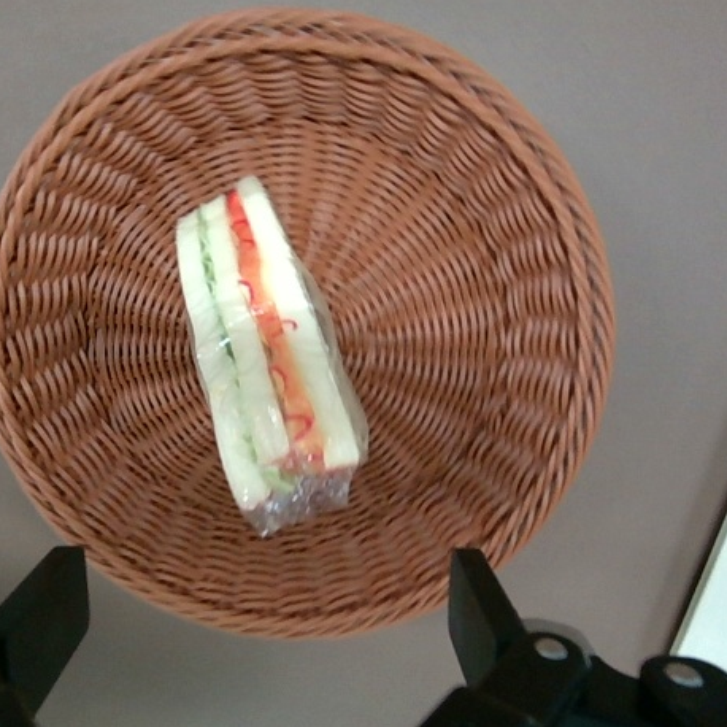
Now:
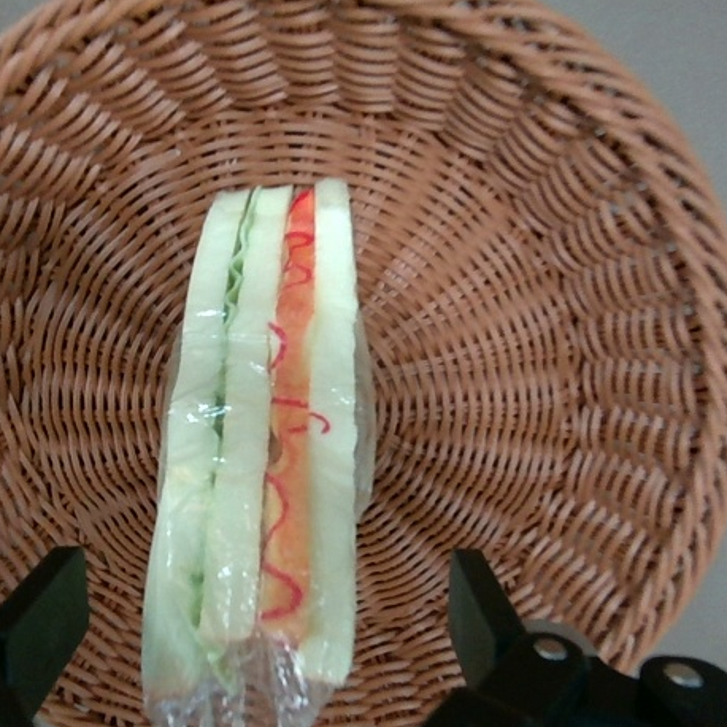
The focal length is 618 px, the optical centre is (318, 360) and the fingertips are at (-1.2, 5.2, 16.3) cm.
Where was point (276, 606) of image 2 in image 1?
[300, 431]
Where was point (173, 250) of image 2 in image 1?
[166, 271]
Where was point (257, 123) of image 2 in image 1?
[185, 163]
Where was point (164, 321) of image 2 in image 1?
[180, 322]
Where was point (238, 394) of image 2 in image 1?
[233, 327]
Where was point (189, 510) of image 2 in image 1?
[228, 401]
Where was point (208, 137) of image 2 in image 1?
[158, 187]
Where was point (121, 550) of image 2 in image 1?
[220, 499]
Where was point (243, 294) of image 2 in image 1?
[216, 271]
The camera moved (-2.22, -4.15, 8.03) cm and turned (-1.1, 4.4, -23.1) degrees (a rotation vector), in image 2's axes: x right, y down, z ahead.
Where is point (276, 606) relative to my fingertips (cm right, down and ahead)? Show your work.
Same point in image 1: (300, 431)
Lens distortion: small
Corrected for the turn = (300, 431) rotated by (1.1, -4.4, 23.1) degrees = (229, 397)
Parallax in y = 397 − 606 = -209 px
Pixels from centre = 397 − 360 = 37 px
Depth = (focal length × move down − pixels from centre × move ahead) ÷ parallax = (618 × (-4.15) − 37 × 8.03) ÷ (-209) = (-2564.7 − 297.11) ÷ (-209) = -2861.81 ÷ (-209) = 13.7 cm
Right of the camera = (x − centre x) × depth ÷ focal length = (276 − 318) × 13.7 ÷ 618 = -0.9 cm
Down from the camera = (y − centre y) × depth ÷ focal length = (606 − 360) × 13.7 ÷ 618 = 5.5 cm
Offset = (right, down, depth) − fingertips = (-0.9, 5.5, 13.7) − (-1.2, 5.2, 16.3) = (0.3, 0.3, -2.6) cm
Is that point where the fingertips would close? maybe
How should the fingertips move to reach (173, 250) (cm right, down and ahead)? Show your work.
Same point in image 1: (166, 271)
Lens distortion: small
Corrected for the turn = (166, 271) rotated by (1.1, -4.4, 23.1) degrees = (166, 194)
Parallax in y = 194 − 250 = -56 px
Pixels from centre = 194 − 360 = -166 px
Depth = (focal length × move down − pixels from centre × move ahead) ÷ parallax = (618 × (-4.15) − (-166) × 8.03) ÷ (-56) = (-2564.7 − (-1332.98)) ÷ (-56) = -1231.72 ÷ (-56) = 22.0 cm
Right of the camera = (x − centre x) × depth ÷ focal length = (173 − 318) × 22.0 ÷ 618 = -5.2 cm
Down from the camera = (y − centre y) × depth ÷ focal length = (250 − 360) × 22.0 ÷ 618 = -3.9 cm
Offset = (right, down, depth) − fingertips = (-5.2, -3.9, 22.0) − (-1.2, 5.2, 16.3) = (-4.0, -9.1, 5.7) cm
Is that point where the fingertips would close? no
